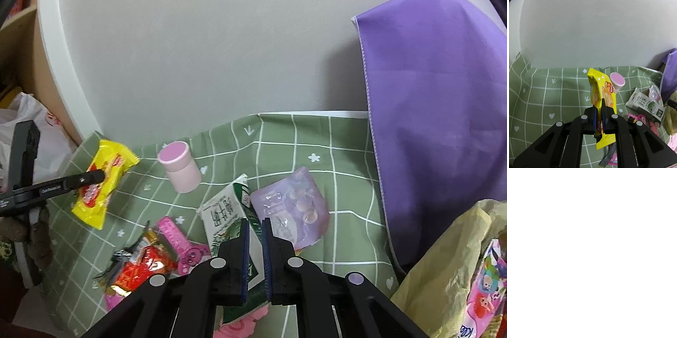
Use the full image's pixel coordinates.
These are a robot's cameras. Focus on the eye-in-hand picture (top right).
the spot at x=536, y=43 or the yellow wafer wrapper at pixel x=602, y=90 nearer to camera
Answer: the yellow wafer wrapper at pixel x=602, y=90
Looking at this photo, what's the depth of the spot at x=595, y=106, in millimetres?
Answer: about 99 millimetres
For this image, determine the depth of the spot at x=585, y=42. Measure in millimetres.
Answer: about 194 millimetres
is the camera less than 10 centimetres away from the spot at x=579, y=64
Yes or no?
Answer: no
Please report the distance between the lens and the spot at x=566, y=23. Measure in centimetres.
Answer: about 14.4 centimetres
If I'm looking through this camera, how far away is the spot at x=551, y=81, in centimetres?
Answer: about 20.9 centimetres
